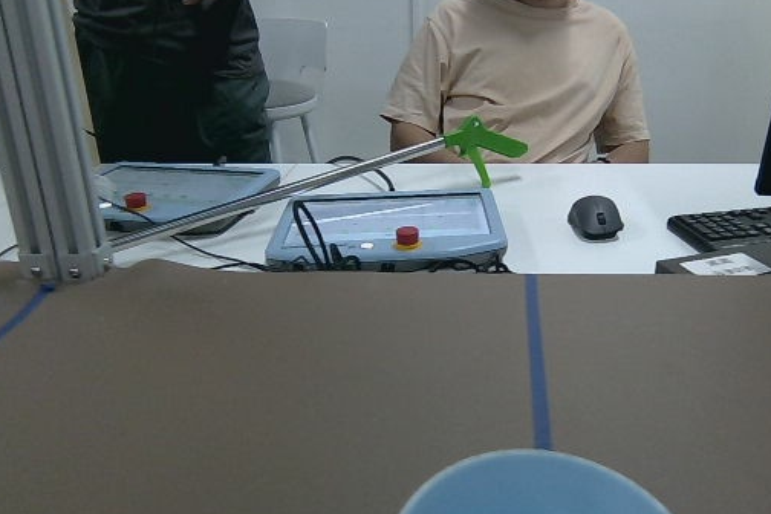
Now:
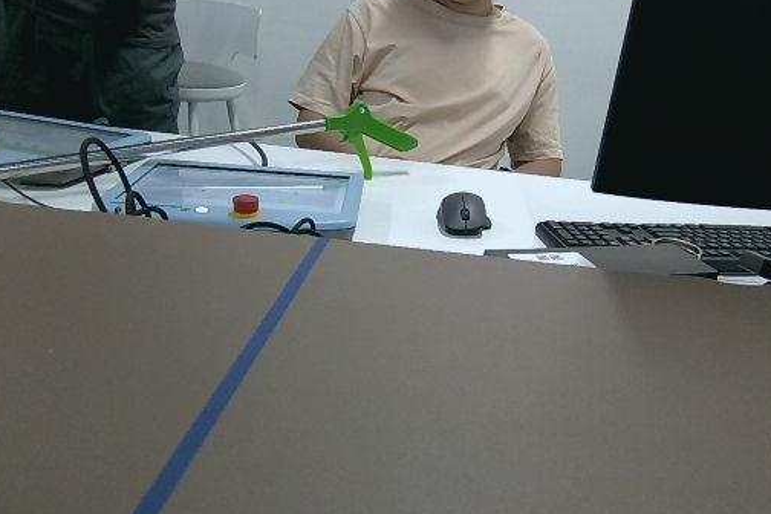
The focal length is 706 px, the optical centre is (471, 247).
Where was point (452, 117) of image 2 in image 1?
[544, 112]
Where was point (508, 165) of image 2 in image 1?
[601, 154]
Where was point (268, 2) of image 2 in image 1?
[326, 12]
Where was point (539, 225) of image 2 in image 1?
[670, 220]
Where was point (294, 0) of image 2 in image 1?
[351, 7]
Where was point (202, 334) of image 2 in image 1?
[487, 386]
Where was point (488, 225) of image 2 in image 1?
[621, 226]
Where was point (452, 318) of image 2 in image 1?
[690, 344]
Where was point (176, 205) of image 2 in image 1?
[342, 243]
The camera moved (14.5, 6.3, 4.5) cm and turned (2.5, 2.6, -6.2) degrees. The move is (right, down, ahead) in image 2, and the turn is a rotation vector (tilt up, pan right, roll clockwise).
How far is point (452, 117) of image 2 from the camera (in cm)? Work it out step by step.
Match in image 1: (544, 112)
Lens distortion: small
With the camera's turn undone = (544, 112) rotated by (-2.5, -2.6, 6.2) degrees = (524, 151)
Shift in x = 524 - 452 = 72 px
Pixels from centre = 524 - 471 = 53 px
Depth = (focal length · move right - pixels from centre · move ahead) / shift = (706 · 14.5 - 53 · 4.5) / 72 = (10237 - 238.5) / 72 = 9998.5 / 72 = 138.9 cm
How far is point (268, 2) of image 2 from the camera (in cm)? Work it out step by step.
Match in image 1: (326, 12)
Lens distortion: small
With the camera's turn undone = (326, 12) rotated by (-2.5, -2.6, 6.2) degrees = (319, 28)
Shift in x = 319 - 268 = 51 px
Pixels from centre = 319 - 471 = -152 px
Depth = (focal length · move right - pixels from centre · move ahead) / shift = (706 · 14.5 - (-152) · 4.5) / 51 = (10237 - (-684)) / 51 = 10921 / 51 = 214.1 cm
